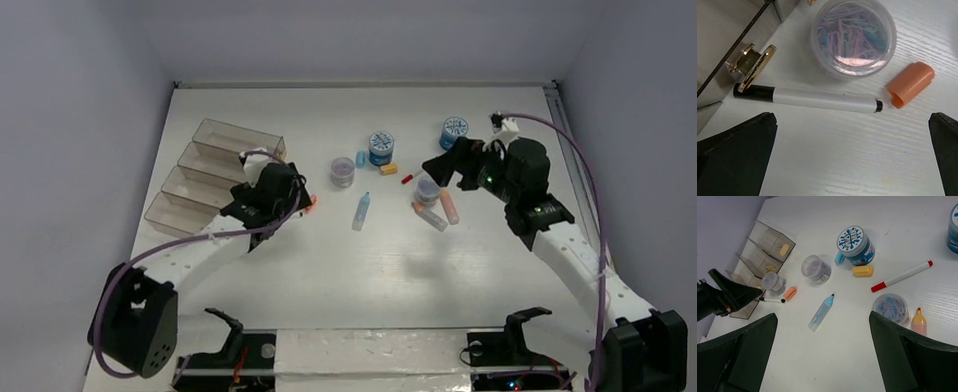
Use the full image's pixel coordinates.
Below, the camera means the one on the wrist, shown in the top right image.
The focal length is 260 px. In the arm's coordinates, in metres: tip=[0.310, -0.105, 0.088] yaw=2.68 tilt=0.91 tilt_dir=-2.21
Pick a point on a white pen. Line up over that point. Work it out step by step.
White pen: at (807, 97)
Spot straight below the gripper: (836, 108)
Offset right in the image ≈ -0.025 m
Offset up in the image ≈ 0.009 m
Image right, in the arm's axes = (cos(yaw), sin(yaw)) = (cos(2.68), sin(2.68)) = (-0.895, 0.445)
Image up, in the arm's axes = (-sin(yaw), cos(yaw)) = (-0.445, -0.895)
Move = offset right × image right + offset up × image up = -0.025 × (-0.895, 0.445) + 0.009 × (-0.445, -0.895) = (0.018, -0.019) m
Target = tip + move = (0.310, -0.105) + (0.018, -0.019) = (0.328, -0.124) m
Length of the move = √(0.018² + (-0.019)²) = 0.026 m
Already lined up (within 0.02 m)? 0.026 ≥ 0.02, so no
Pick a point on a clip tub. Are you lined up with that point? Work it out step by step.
Clip tub: at (853, 35)
Spot straight below the gripper: (836, 108)
Offset right in the image ≈ 0.008 m
Offset up in the image ≈ 0.053 m
Image right, in the arm's axes = (cos(yaw), sin(yaw)) = (cos(2.68), sin(2.68)) = (-0.895, 0.445)
Image up, in the arm's axes = (-sin(yaw), cos(yaw)) = (-0.445, -0.895)
Move = offset right × image right + offset up × image up = 0.008 × (-0.895, 0.445) + 0.053 × (-0.445, -0.895) = (-0.031, -0.044) m
Target = tip + move = (0.310, -0.105) + (-0.031, -0.044) = (0.279, -0.149) m
Length of the move = √((-0.031)² + (-0.044)²) = 0.054 m
Lined up (within 0.02 m)? 0.054 ≥ 0.02, so no
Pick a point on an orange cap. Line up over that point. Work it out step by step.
Orange cap: at (911, 84)
Spot straight below the gripper: (836, 108)
Offset right in the image ≈ 0.062 m
Offset up in the image ≈ 0.020 m
Image right, in the arm's axes = (cos(yaw), sin(yaw)) = (cos(2.68), sin(2.68)) = (-0.895, 0.445)
Image up, in the arm's axes = (-sin(yaw), cos(yaw)) = (-0.445, -0.895)
Move = offset right × image right + offset up × image up = 0.062 × (-0.895, 0.445) + 0.020 × (-0.445, -0.895) = (-0.064, 0.010) m
Target = tip + move = (0.310, -0.105) + (-0.064, 0.010) = (0.246, -0.095) m
Length of the move = √((-0.064)² + 0.010²) = 0.065 m
Already lined up (within 0.02 m)? 0.065 ≥ 0.02, so no
